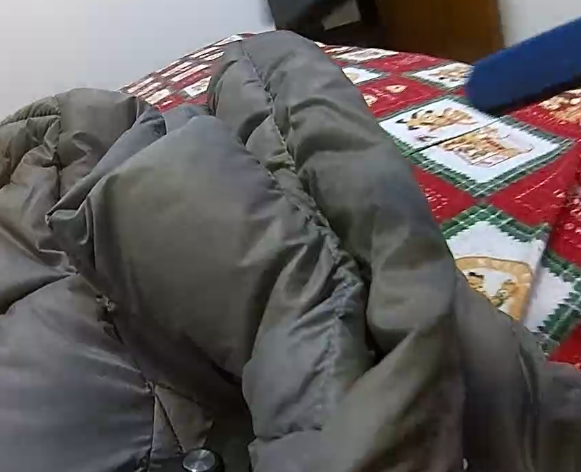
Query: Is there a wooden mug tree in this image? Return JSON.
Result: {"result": false}
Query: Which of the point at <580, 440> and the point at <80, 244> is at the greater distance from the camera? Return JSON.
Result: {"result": "point at <80, 244>"}
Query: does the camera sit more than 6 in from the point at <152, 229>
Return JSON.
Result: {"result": false}
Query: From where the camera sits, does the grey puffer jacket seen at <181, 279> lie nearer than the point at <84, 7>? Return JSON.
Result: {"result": true}
